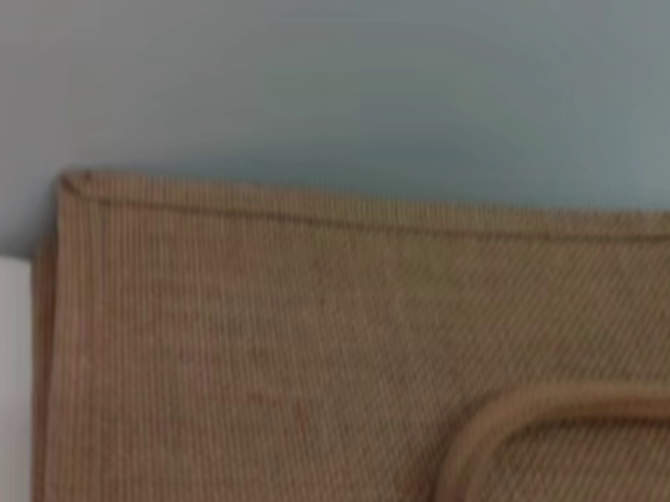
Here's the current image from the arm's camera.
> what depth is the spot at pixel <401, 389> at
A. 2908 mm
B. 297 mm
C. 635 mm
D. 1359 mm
B
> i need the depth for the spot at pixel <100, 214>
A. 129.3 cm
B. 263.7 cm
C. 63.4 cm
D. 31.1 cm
D
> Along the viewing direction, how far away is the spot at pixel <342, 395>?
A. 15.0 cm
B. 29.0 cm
B
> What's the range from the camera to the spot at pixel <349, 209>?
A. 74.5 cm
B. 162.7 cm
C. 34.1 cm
C
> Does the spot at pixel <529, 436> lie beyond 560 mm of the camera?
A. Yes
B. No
B
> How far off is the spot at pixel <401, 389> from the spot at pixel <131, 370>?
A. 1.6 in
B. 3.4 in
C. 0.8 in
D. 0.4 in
B
